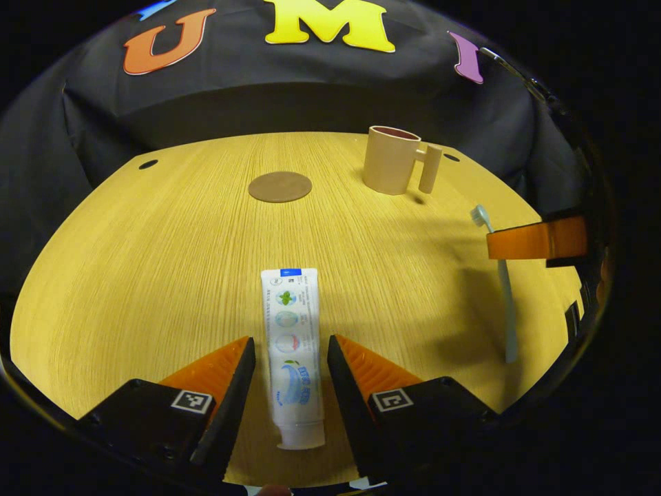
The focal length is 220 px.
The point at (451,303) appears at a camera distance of 0.184 meters.
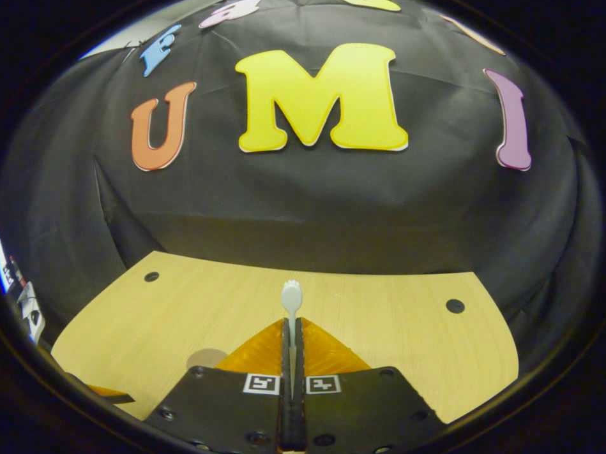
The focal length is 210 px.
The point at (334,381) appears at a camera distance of 0.059 meters.
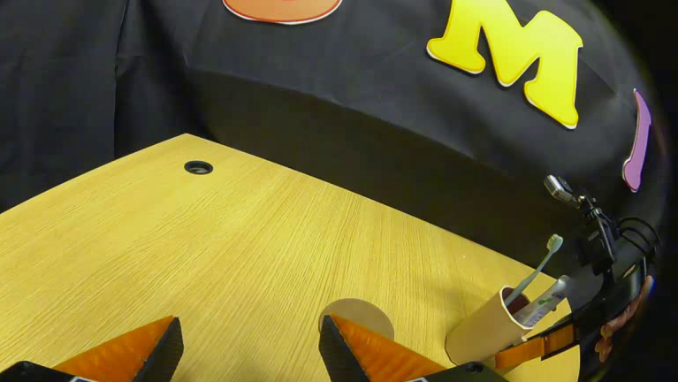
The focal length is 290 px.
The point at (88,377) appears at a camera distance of 0.048 meters.
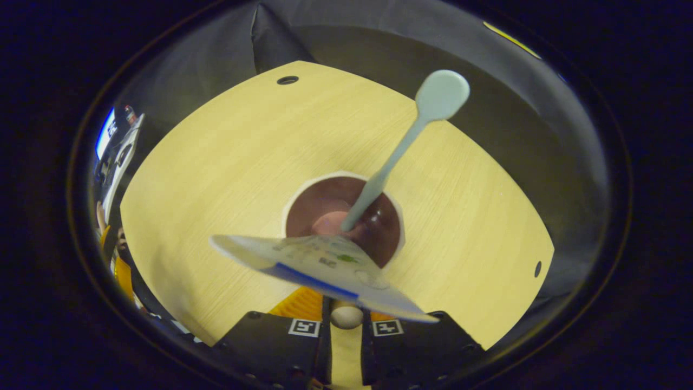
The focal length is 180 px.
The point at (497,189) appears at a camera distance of 0.266 meters.
